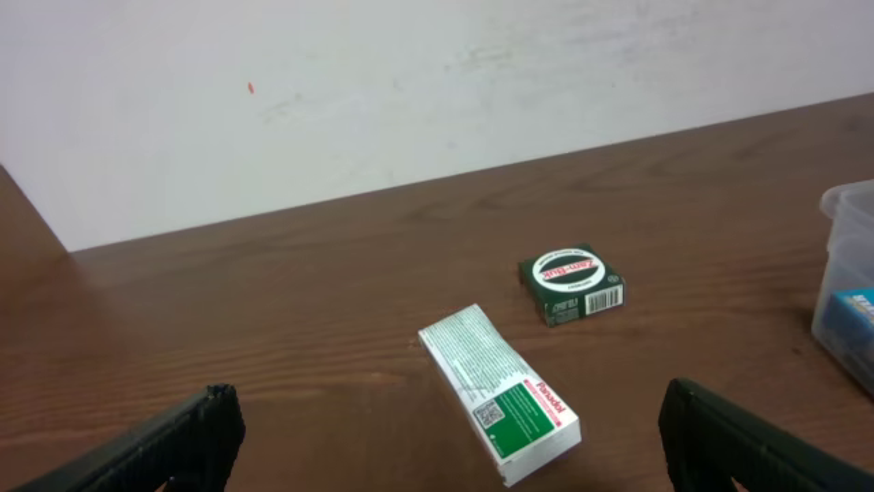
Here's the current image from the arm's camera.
Is the green Zam-Buk box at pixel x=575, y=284 beyond where the jaws end up after a 37 centimetres advance along their pointing direction?
no

What is the projected distance from the fingertips to the container at pixel x=844, y=339 along the approach direction? Roughly is fine. Tell me briefly.
13 centimetres.

How far should the hand move laterally to line up with the green Zam-Buk box? Roughly is fine. Tell me briefly.
Something like 10 centimetres to the right.

Horizontal alignment with the container at pixel x=844, y=339 requires moving which way, left or right? Tell me briefly.
From what I can see, right.

